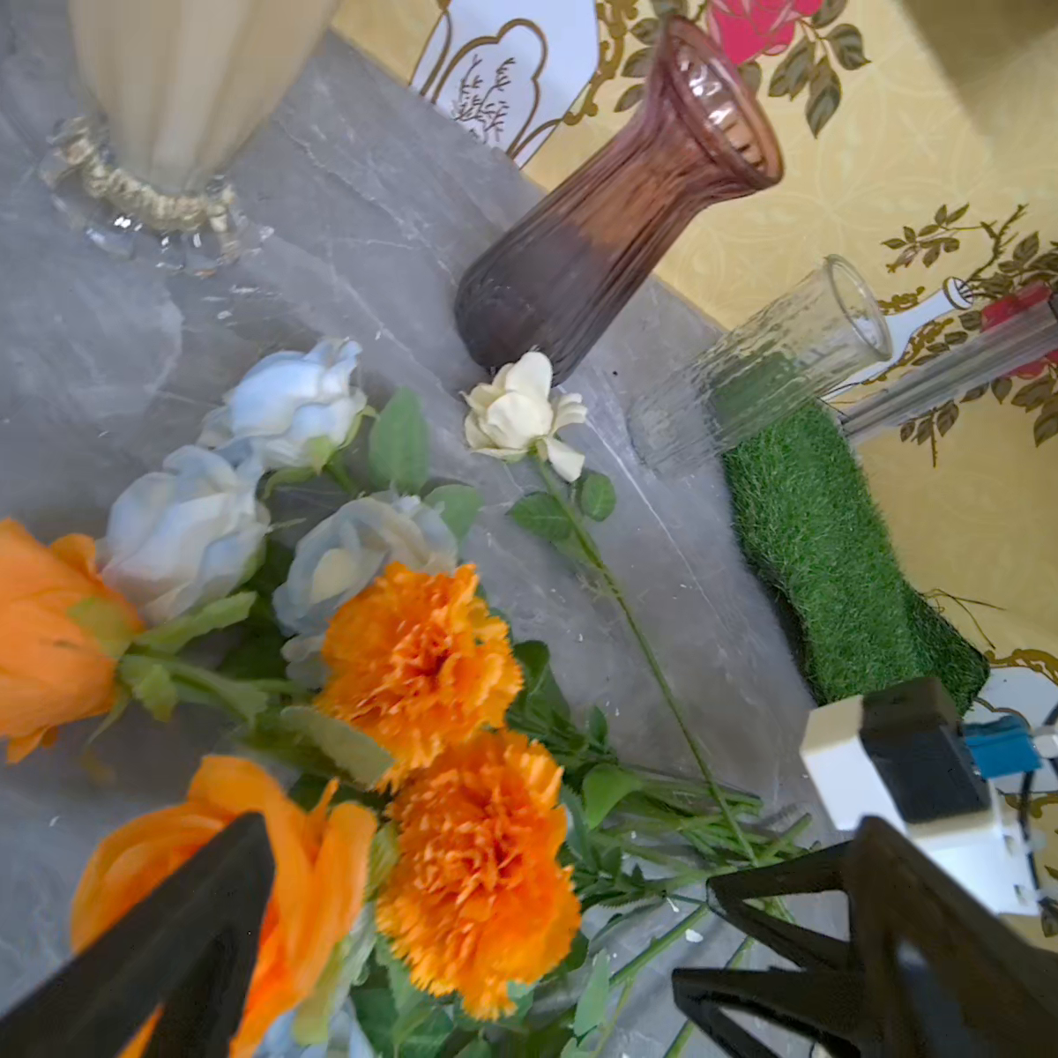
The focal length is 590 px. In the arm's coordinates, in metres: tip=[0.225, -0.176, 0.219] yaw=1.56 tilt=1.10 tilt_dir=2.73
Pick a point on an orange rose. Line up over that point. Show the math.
Orange rose: at (305, 871)
Where the gripper would land: (354, 849)
Gap right in the image ≈ -0.012 m
Gap up in the image ≈ -0.004 m
Image right, in the arm's axes = (cos(yaw), sin(yaw)) = (cos(1.56), sin(1.56)) = (0.011, 1.000)
Image up, in the arm's axes = (-sin(yaw), cos(yaw)) = (-1.000, 0.011)
Move = gap right * image right + gap up * image up = -0.012 * (0.011, 1.000) + (-0.004) * (-1.000, 0.011) = (0.004, -0.012) m
Target = tip + move = (0.225, -0.176) + (0.004, -0.012) = (0.229, -0.188) m
Distance to move = sqrt(0.004^2 + (-0.012)^2) = 0.013 m
Lined up before the move (within 0.02 m)? 0.013 < 0.02, so yes
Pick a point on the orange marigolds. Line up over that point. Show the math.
Orange marigolds: at (479, 871)
Where the gripper would land: (354, 849)
Gap right in the image ≈ 0.045 m
Gap up in the image ≈ -0.006 m
Image right, in the arm's axes = (cos(yaw), sin(yaw)) = (cos(1.56), sin(1.56)) = (0.011, 1.000)
Image up, in the arm's axes = (-sin(yaw), cos(yaw)) = (-1.000, 0.011)
Move = gap right * image right + gap up * image up = 0.045 * (0.011, 1.000) + (-0.006) * (-1.000, 0.011) = (0.006, 0.045) m
Target = tip + move = (0.225, -0.176) + (0.006, 0.045) = (0.231, -0.131) m
Distance to move = sqrt(0.006^2 + 0.045^2) = 0.045 m
Lined up before the move (within 0.02 m)? 0.045 >= 0.02, so no
